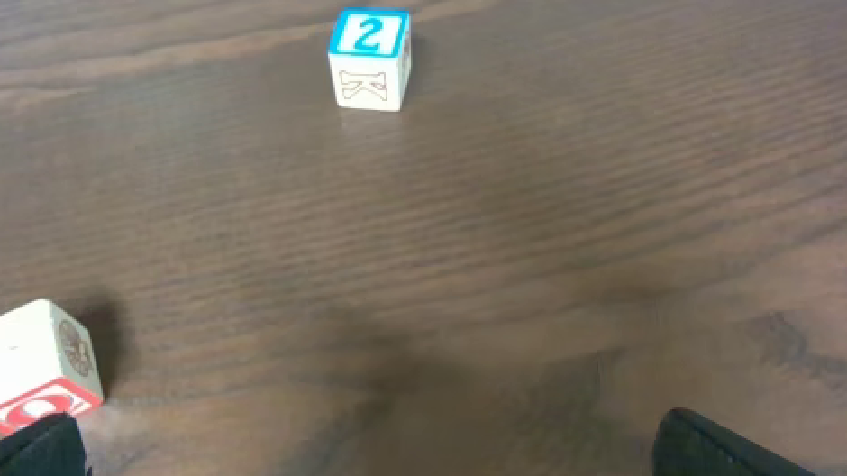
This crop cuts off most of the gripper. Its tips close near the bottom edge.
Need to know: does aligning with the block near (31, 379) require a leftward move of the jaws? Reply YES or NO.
YES
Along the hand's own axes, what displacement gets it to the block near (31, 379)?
4.0in to the left; 1.6in down; 2.8in forward
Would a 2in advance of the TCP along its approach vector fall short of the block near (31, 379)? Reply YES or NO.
YES
